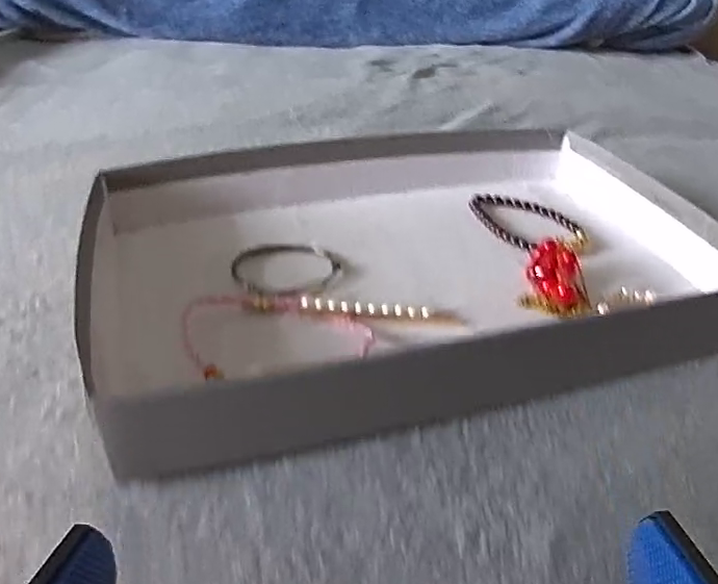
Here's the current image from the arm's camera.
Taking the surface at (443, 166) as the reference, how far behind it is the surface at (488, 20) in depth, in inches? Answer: 22.0 in
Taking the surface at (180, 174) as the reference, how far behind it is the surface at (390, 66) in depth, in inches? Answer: 14.7 in
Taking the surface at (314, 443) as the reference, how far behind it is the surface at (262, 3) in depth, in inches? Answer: 27.5 in
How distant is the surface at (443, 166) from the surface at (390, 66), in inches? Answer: 14.7 in
